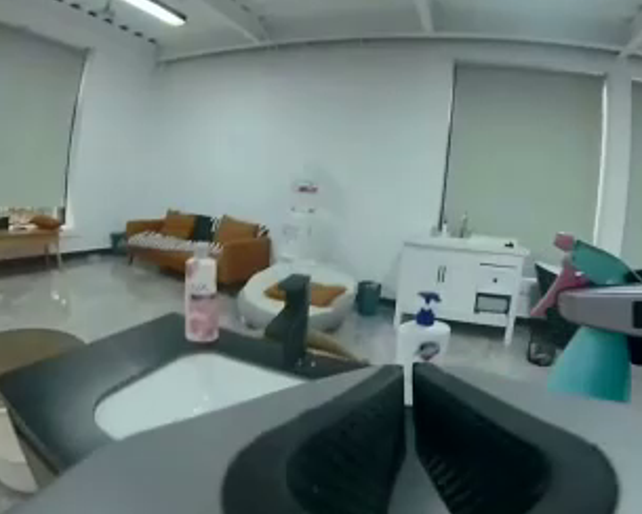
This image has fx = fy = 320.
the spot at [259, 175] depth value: 11.5 ft
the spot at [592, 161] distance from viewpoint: 7.1 ft
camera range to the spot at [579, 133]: 7.1 ft
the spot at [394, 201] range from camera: 9.6 ft
